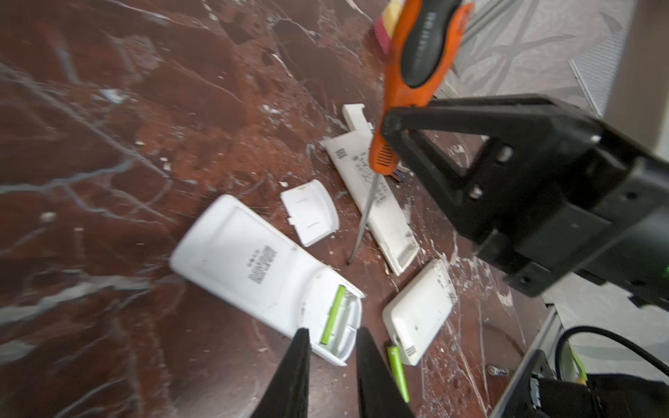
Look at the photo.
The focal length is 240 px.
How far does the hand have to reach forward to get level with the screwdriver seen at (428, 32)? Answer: 0.072 m
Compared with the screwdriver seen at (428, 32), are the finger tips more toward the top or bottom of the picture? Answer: Bottom
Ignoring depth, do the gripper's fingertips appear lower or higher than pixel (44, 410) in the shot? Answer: Higher
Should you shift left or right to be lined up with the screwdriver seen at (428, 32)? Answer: Right
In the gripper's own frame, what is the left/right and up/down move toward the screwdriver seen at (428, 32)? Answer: 0.047 m to the right, 0.107 m up
